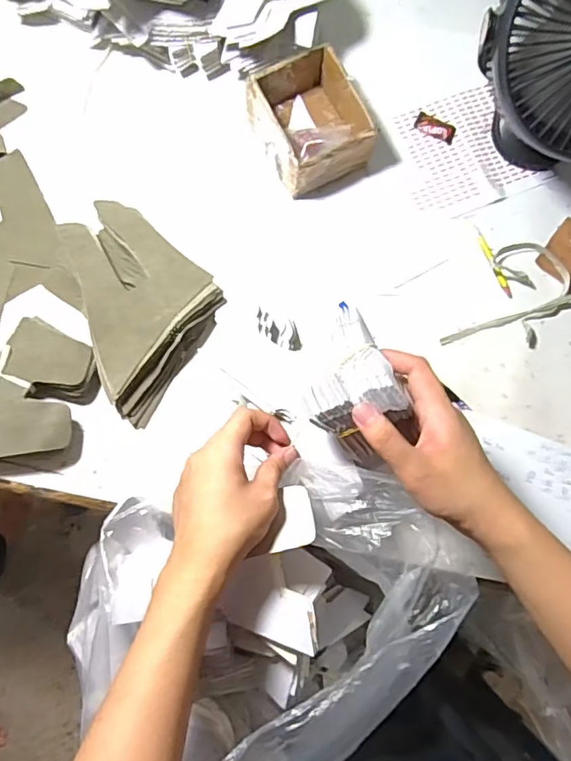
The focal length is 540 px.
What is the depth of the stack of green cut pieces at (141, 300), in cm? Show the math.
Edges: (58, 230), (195, 351)
Real size ~ 18.9 cm
Size in pixels = sqrt((195 - 58)**2 + (351 - 230)**2) = 183 px
Depth = focal length * real size / size in pixels = 540 * 18.9 / 183 = 55.8 cm
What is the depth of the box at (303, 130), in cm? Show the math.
Edges: (280, 62), (339, 179)
Real size ~ 14.6 cm
Size in pixels = sqrt((339 - 280)**2 + (179 - 62)**2) = 131 px
Depth = focal length * real size / size in pixels = 540 * 14.6 / 131 = 60.2 cm
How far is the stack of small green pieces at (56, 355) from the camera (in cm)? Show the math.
Edges: (1, 369), (96, 368)
Real size ~ 9.4 cm
Size in pixels = sqrt((96 - 1)**2 + (369 - 368)**2) = 95 px
Depth = focal length * real size / size in pixels = 540 * 9.4 / 95 = 53.4 cm
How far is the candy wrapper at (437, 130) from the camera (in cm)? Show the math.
Edges: (415, 119), (454, 136)
Real size ~ 5.0 cm
Size in pixels = sqrt((454 - 415)**2 + (136 - 119)**2) = 43 px
Depth = focal length * real size / size in pixels = 540 * 5.0 / 43 = 62.8 cm
